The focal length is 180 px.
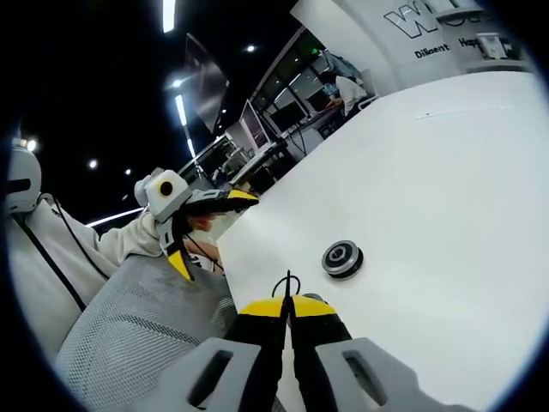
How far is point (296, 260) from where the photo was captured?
249mm

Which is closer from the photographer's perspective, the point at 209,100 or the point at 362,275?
the point at 362,275

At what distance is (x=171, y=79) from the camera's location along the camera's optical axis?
1951 mm

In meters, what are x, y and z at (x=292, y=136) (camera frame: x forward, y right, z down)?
(2.279, 0.137, -1.000)

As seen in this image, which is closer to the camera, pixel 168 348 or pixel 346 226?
pixel 168 348

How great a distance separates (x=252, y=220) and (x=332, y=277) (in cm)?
36.3

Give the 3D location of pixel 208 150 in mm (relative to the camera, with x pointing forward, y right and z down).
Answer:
(4490, -2011, -1653)

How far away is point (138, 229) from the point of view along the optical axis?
279 millimetres

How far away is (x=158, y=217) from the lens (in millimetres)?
239

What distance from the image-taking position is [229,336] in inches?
2.33

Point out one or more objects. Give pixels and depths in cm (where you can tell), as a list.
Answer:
- ringed wheel (342, 257): 17.1 cm
- held ring (285, 283)

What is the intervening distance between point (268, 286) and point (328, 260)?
0.345ft

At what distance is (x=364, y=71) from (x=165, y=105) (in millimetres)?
3307

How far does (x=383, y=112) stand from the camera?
555mm

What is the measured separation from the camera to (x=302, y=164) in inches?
26.32

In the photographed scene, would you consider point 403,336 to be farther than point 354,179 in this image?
No

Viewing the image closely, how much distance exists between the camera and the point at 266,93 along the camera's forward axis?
13.440 feet

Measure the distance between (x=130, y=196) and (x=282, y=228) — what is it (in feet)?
17.62
